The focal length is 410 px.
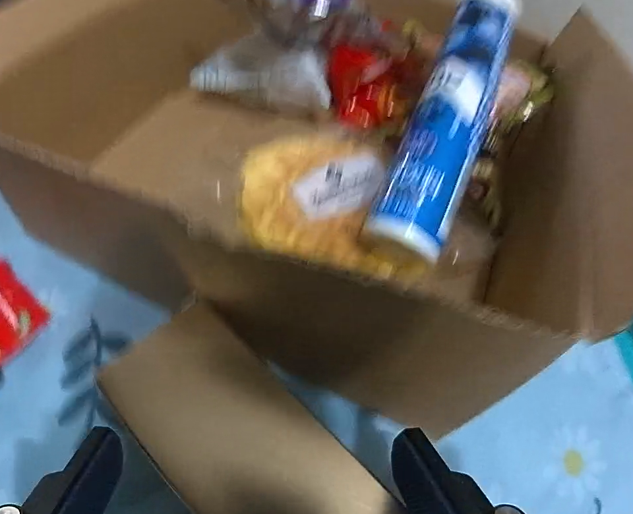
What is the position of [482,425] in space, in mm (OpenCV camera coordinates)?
(69, 64, 144)

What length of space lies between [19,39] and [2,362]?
157 millimetres

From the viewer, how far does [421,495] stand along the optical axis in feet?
0.27

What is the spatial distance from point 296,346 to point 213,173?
0.12 m

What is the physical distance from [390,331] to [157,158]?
0.599ft

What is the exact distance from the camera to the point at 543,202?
0.14 metres

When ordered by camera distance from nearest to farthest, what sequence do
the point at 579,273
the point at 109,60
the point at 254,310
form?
the point at 579,273 < the point at 254,310 < the point at 109,60

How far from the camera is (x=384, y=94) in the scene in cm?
21.4

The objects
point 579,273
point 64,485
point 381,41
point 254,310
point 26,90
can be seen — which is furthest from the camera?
point 381,41

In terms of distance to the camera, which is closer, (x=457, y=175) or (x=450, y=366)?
(x=450, y=366)

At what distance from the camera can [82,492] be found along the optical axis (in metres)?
0.07

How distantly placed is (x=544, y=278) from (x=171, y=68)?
255mm

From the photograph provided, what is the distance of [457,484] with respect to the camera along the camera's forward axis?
78 mm

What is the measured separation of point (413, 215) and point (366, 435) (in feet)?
0.26

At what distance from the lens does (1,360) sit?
0.13m

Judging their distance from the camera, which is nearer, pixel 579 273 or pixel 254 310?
pixel 579 273

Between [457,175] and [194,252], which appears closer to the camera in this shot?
[194,252]

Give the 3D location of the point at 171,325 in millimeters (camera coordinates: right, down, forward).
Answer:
(-44, 21, 117)

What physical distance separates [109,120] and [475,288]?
0.733ft

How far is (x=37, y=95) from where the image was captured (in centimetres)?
15.8

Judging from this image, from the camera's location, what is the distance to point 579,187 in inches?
4.38

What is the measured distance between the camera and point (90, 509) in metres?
0.07

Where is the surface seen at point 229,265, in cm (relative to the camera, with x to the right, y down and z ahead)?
(-2.1, 0.2, 9.5)
